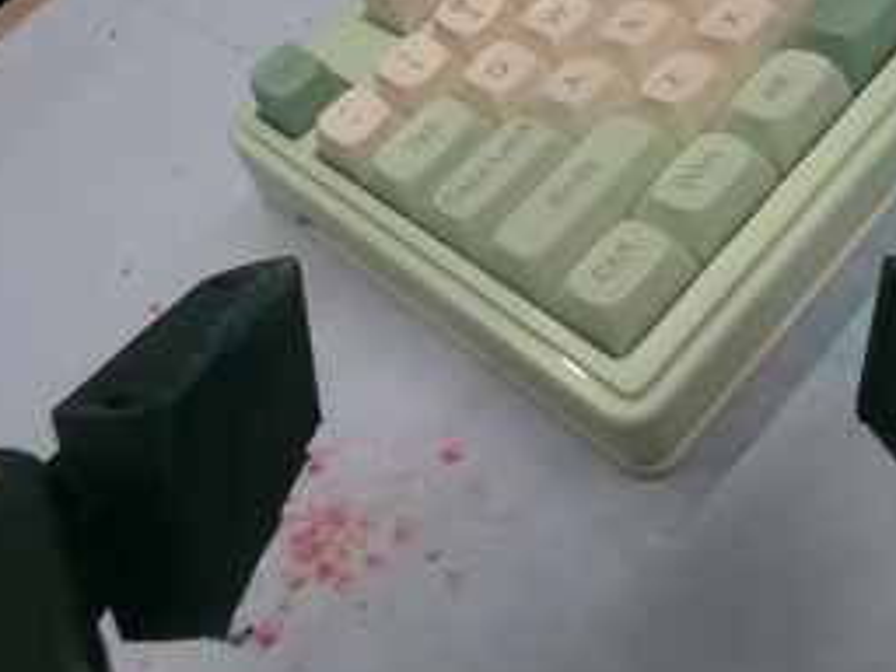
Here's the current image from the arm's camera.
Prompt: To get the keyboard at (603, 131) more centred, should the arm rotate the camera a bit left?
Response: No.

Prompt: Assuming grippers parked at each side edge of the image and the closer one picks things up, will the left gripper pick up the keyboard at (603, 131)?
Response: No.

